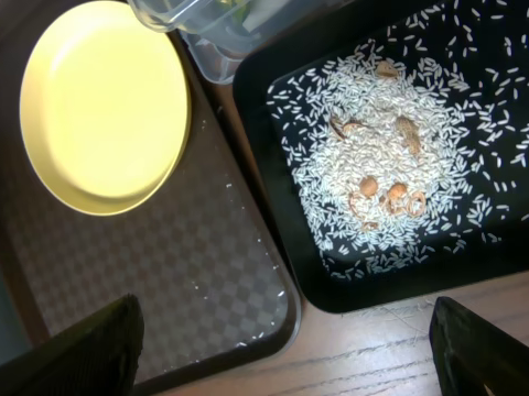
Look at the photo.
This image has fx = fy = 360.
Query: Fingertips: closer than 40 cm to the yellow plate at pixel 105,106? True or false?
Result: true
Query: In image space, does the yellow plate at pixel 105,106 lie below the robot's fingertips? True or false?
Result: false
